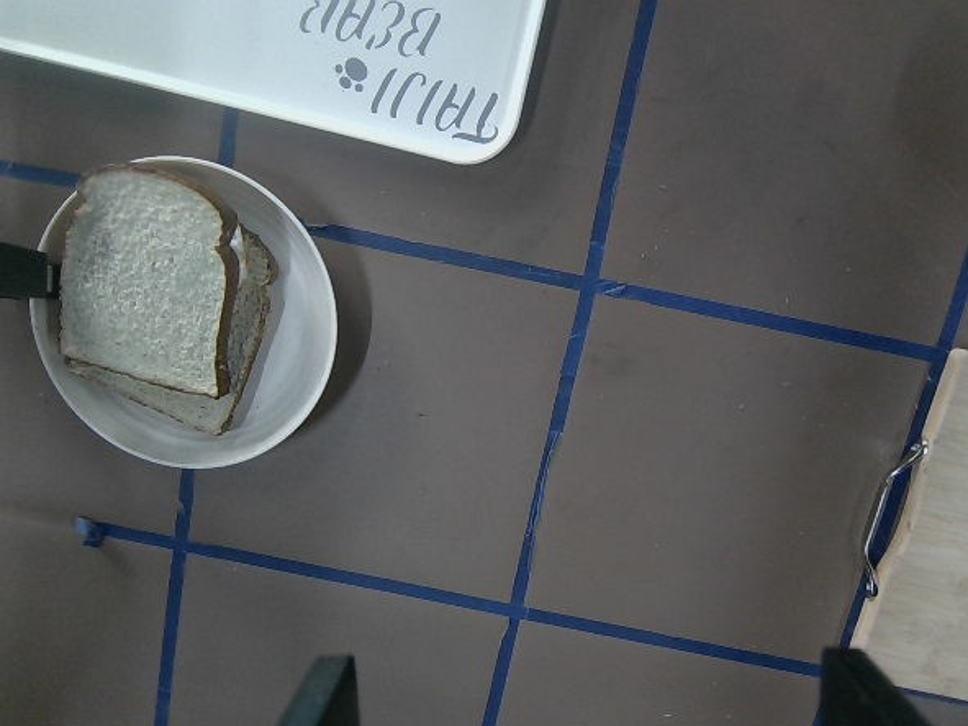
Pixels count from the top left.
<question>What distance separates the bread at column 151, row 269 from the camera?
A) 24.0 cm B) 45.7 cm</question>
<answer>B</answer>
<question>Is the gap between the fingertips and the plate at column 297, row 356 smaller than 30 cm?
A) No B) Yes</question>
<answer>A</answer>
<question>what correction lines the end effector up with the bread at column 151, row 269? horizontal and vertical
A) 23.9 cm to the right and 9.8 cm up B) 23.9 cm to the left and 9.8 cm up C) 23.9 cm to the right and 9.8 cm down D) 23.9 cm to the left and 9.8 cm down</question>
<answer>B</answer>
